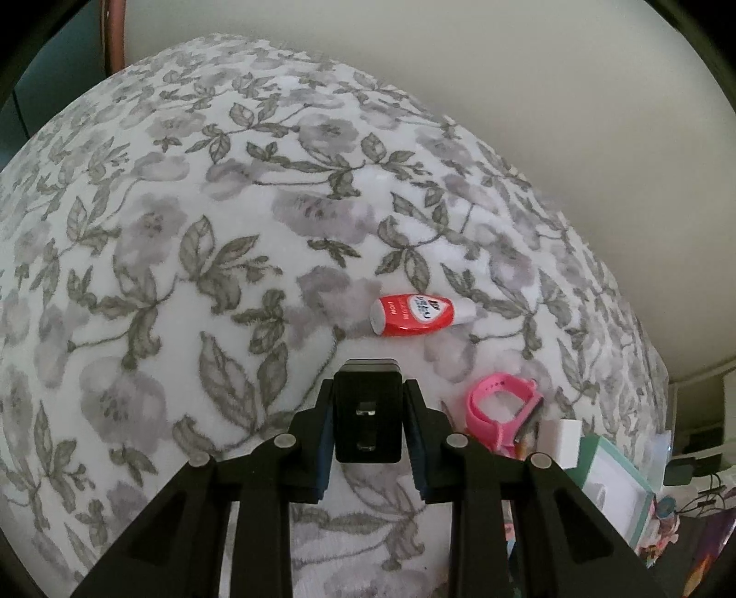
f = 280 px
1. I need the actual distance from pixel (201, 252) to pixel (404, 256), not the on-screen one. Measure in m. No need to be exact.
Straight line: 0.15 m.
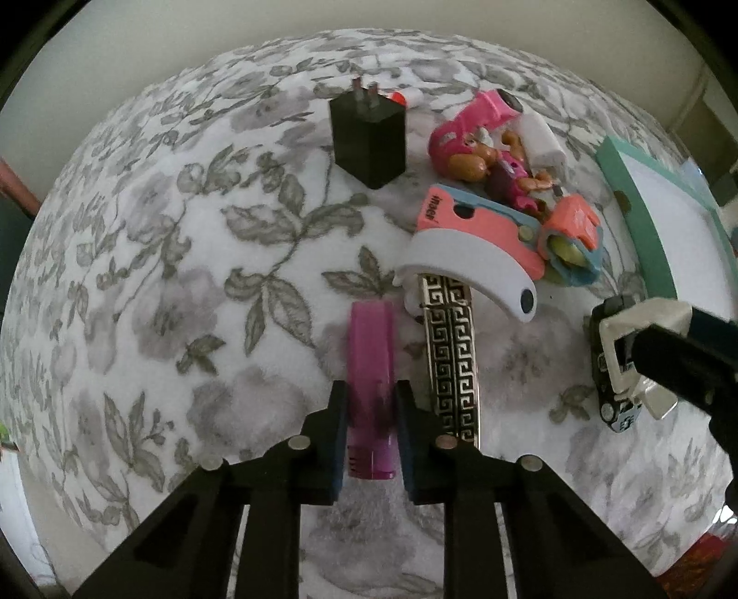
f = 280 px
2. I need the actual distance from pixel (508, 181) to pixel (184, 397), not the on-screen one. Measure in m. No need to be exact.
Straight line: 0.22 m.
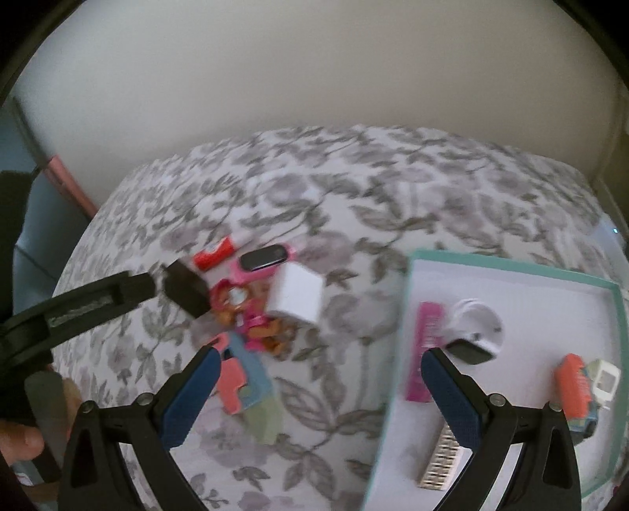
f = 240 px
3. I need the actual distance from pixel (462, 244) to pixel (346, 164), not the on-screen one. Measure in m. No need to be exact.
Straight line: 0.19 m.
